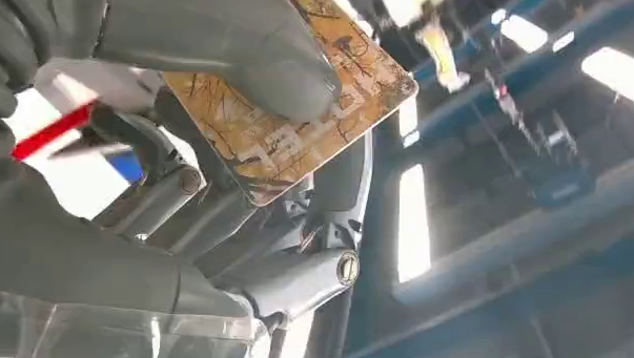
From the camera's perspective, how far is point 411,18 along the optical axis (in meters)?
1.980

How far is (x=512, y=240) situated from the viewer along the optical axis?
7.769 feet

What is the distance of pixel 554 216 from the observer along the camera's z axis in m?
2.233

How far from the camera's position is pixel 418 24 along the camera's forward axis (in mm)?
2017

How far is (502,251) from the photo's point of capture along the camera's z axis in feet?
7.944

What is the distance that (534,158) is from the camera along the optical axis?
209.9 cm

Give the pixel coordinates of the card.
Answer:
(353, 71)
